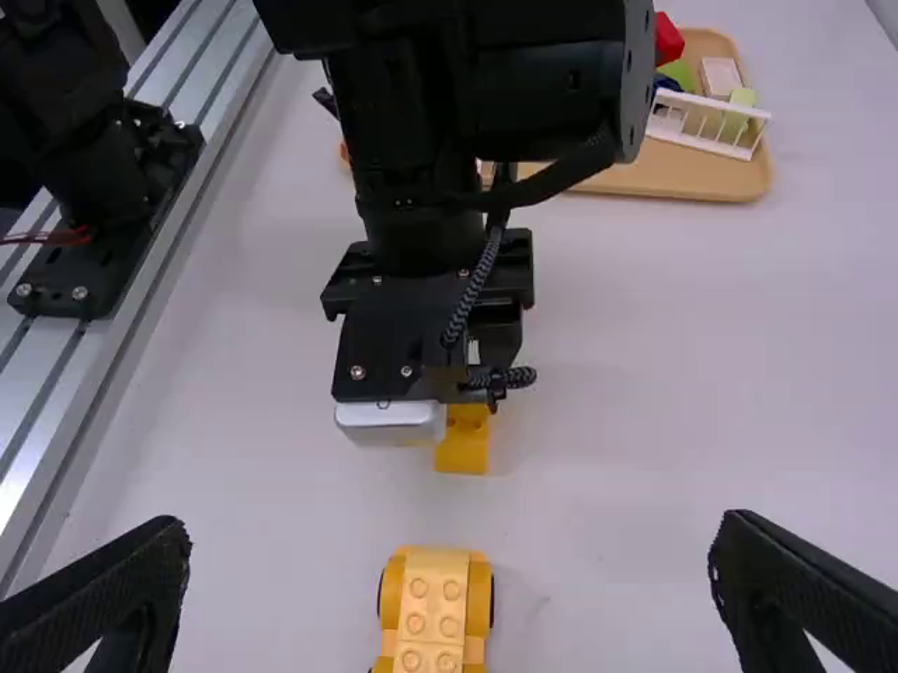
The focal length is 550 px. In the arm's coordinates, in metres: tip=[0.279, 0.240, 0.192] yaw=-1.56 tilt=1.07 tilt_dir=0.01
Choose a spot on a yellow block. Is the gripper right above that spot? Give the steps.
Yellow block: at (463, 454)
Where the gripper would land: (461, 657)
Gap right in the picture ≈ 0.003 m
Gap up in the picture ≈ 0.108 m
Picture right, in the arm's axes = (cos(yaw), sin(yaw)) = (cos(-1.56), sin(-1.56)) = (0.011, -1.000)
Picture up, in the arm's axes = (-sin(yaw), cos(yaw)) = (1.000, 0.011)
Move = gap right × picture right + gap up × picture up = 0.003 × (0.011, -1.000) + 0.108 × (1.000, 0.011) = (0.108, -0.002) m
New position = tip + move = (0.279, 0.240) + (0.108, -0.002) = (0.387, 0.238) m
Distance to move = √(0.108² + (-0.002)²) = 0.108 m
Lined up (within 0.02 m)? 0.108 ≥ 0.02, so no
